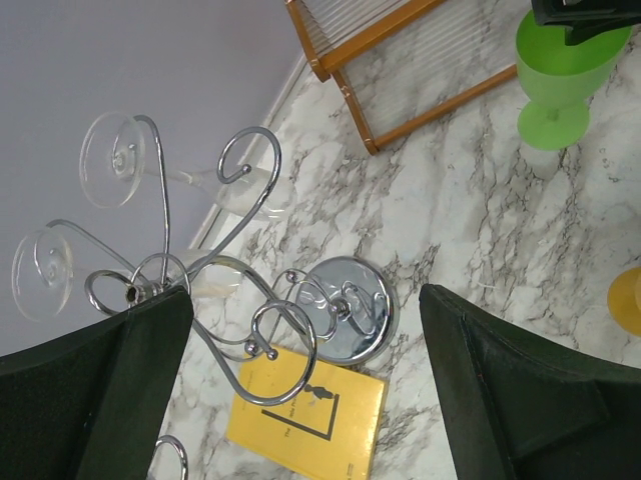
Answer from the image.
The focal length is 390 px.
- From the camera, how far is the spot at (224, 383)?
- approx. 60.4 cm
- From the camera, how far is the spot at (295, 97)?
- approx. 64.4 cm
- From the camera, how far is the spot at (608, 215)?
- approx. 42.8 cm
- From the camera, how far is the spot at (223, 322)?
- approx. 62.5 cm
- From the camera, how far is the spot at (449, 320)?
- approx. 11.7 cm
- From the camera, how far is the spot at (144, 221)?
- approx. 59.4 cm
